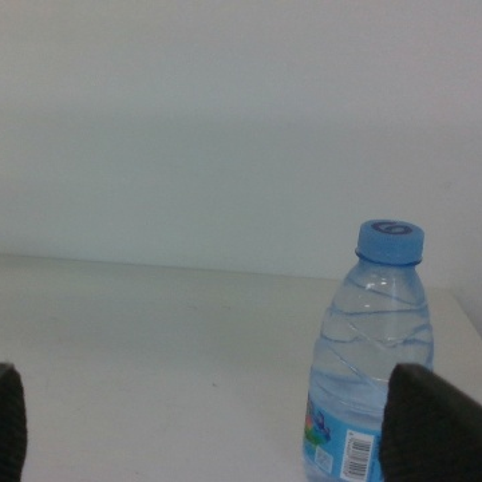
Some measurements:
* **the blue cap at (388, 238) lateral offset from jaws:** Right 9.9 centimetres
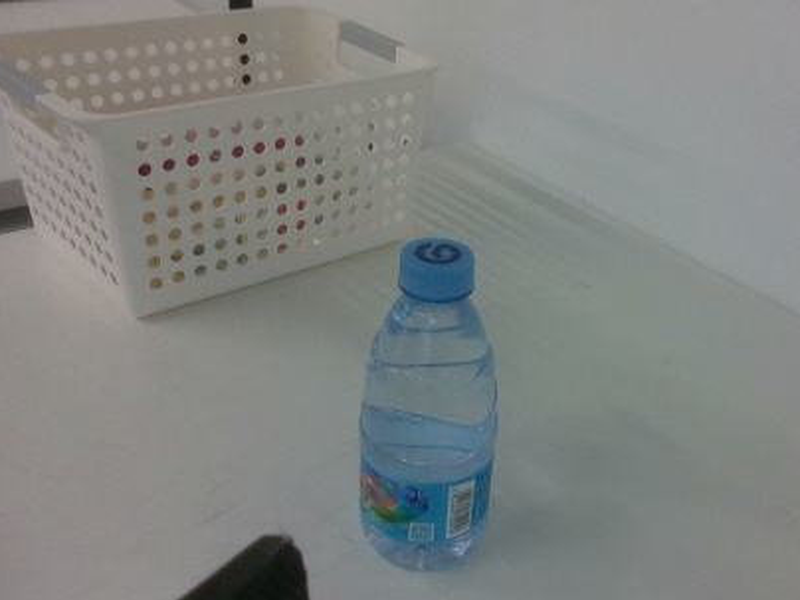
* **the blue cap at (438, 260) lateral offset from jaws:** Left 4.6 centimetres
